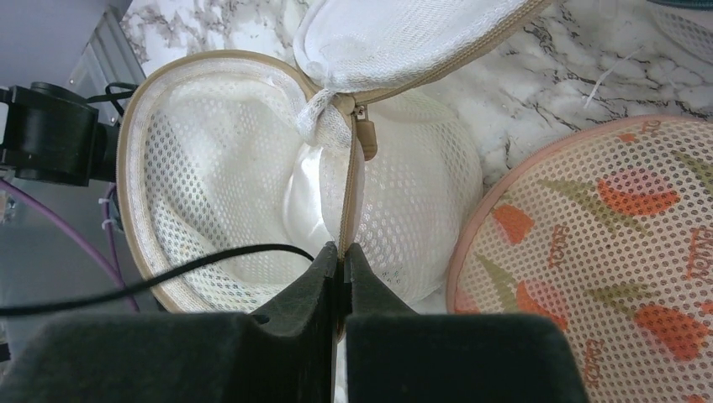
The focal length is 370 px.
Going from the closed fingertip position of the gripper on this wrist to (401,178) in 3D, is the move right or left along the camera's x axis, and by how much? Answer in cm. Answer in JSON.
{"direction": "right", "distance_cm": 2.8}

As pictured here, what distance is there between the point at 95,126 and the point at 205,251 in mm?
246

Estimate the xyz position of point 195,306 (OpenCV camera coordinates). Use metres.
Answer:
(-0.091, 0.057, 0.201)

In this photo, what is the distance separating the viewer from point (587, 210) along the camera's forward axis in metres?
0.175

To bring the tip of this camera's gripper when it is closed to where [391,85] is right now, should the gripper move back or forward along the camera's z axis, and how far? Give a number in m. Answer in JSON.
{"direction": "back", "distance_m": 0.020}

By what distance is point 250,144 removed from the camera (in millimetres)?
227

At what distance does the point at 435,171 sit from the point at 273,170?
103mm

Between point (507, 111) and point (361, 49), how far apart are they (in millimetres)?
138

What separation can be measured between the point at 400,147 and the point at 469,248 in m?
0.067

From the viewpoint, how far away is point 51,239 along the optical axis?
561mm

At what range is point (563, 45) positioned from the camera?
0.739 feet

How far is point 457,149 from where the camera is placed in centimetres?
22.4

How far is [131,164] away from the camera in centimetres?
20.9

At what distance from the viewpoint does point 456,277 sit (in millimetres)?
201

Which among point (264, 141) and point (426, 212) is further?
point (264, 141)

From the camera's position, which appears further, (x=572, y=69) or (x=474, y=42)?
(x=572, y=69)

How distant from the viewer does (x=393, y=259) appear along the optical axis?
18.0 centimetres

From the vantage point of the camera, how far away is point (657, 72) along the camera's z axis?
0.200m

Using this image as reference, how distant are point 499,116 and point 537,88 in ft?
0.092

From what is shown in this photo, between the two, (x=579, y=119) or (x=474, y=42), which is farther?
(x=579, y=119)

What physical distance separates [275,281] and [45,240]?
1.836ft

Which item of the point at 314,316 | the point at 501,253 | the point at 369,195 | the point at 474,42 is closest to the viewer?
the point at 314,316

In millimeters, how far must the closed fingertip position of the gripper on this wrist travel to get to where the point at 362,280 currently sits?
50

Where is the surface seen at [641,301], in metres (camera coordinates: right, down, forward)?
(0.121, 0.042, 0.154)

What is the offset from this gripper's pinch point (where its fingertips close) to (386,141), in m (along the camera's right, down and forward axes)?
(0.020, -0.050, 0.036)

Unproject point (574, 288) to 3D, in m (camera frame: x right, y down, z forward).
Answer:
(0.104, 0.041, 0.174)

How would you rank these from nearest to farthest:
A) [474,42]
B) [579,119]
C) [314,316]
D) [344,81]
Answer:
1. [314,316]
2. [474,42]
3. [344,81]
4. [579,119]
